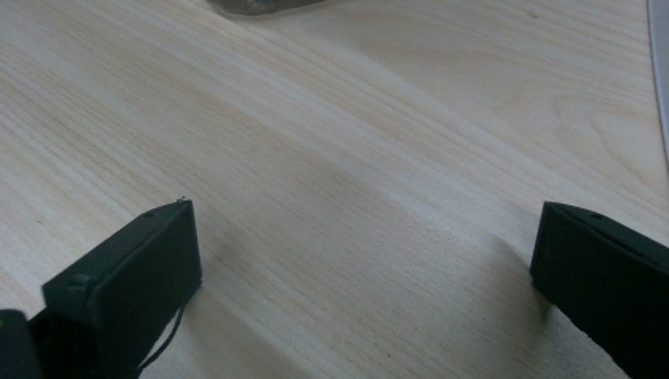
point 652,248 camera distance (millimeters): 63
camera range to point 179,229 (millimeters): 70
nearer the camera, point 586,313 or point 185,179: point 586,313
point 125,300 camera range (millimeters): 55
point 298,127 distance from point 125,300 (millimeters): 79
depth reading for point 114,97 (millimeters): 127
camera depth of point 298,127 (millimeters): 120
